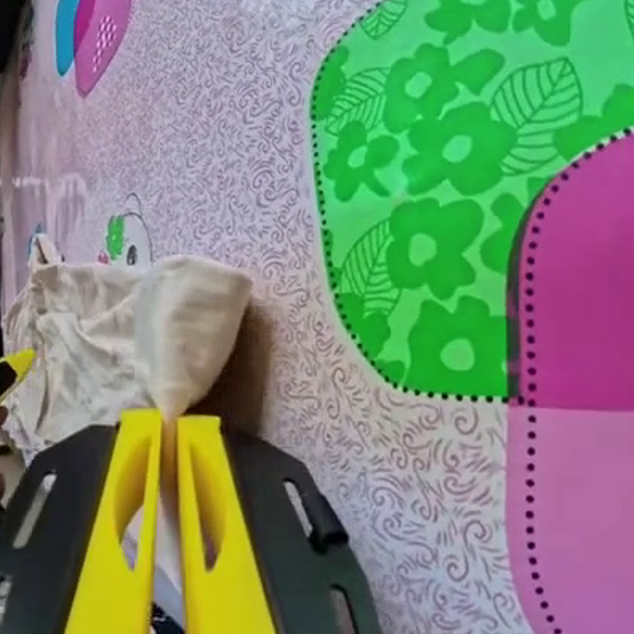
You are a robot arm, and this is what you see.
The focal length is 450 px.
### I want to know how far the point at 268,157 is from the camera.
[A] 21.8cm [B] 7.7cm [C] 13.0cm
[A]

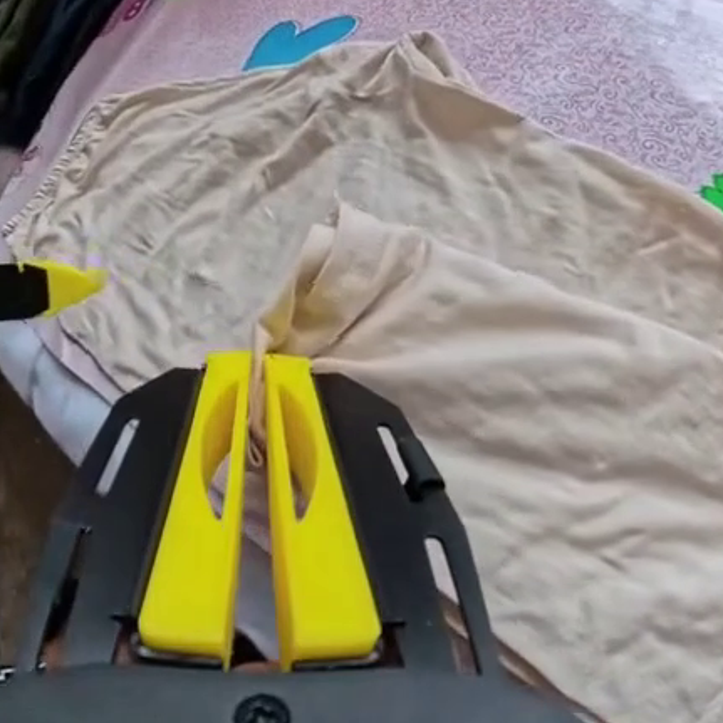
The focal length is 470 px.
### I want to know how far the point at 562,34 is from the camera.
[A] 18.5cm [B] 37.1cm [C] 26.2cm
[C]

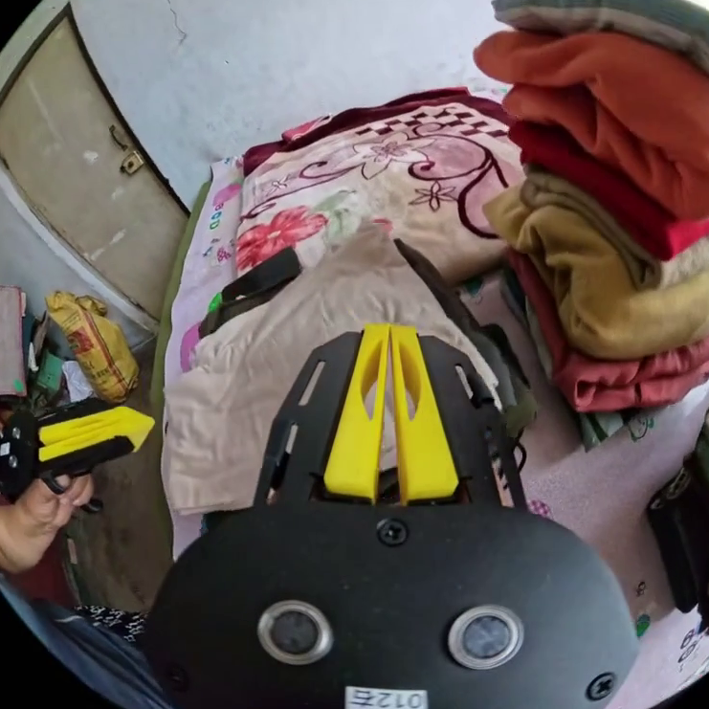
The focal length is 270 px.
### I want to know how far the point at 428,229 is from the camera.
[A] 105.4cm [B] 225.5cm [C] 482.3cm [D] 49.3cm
[D]

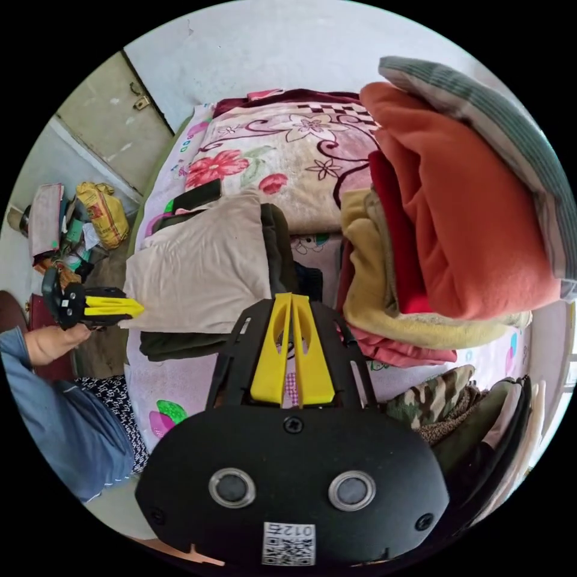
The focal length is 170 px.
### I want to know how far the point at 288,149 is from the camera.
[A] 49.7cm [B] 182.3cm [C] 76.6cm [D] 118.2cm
[A]

